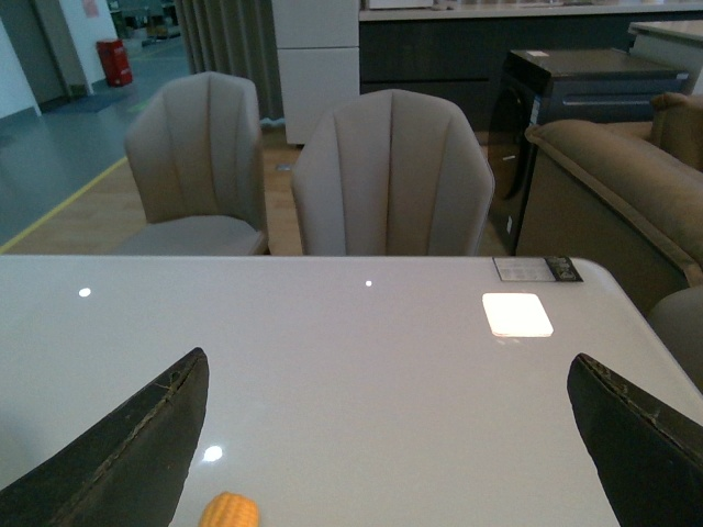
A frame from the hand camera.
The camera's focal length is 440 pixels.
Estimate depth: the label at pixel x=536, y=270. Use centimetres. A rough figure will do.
77 cm
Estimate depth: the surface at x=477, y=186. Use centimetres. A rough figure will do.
102 cm
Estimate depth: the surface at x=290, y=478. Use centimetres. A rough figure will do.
45 cm
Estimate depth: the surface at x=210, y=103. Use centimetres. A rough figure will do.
135 cm
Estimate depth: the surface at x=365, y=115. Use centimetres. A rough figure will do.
103 cm
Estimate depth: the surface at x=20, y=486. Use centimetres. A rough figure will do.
6 cm
